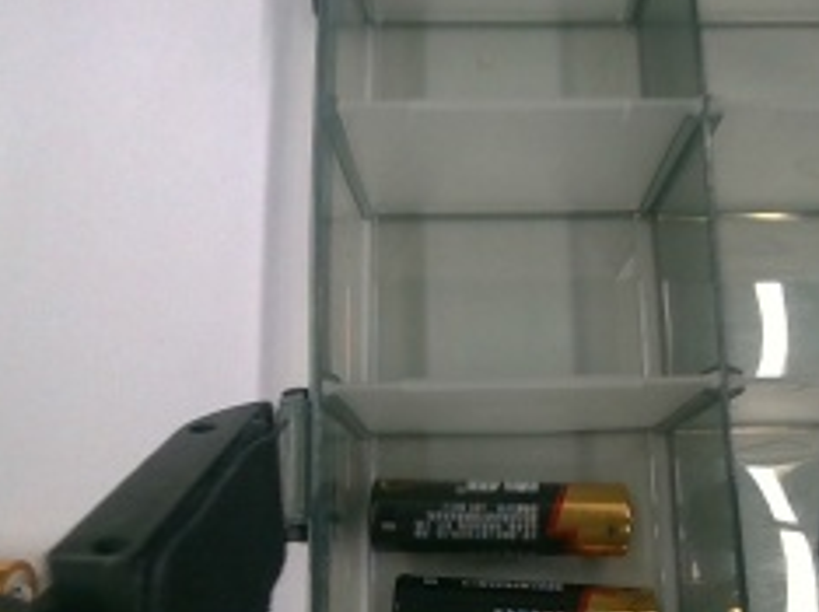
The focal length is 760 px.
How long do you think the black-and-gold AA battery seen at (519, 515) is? Approx. 4.9 cm.
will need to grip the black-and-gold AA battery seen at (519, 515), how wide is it Approx. 1.3 cm.
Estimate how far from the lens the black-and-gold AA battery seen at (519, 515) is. Approx. 14.3 cm.
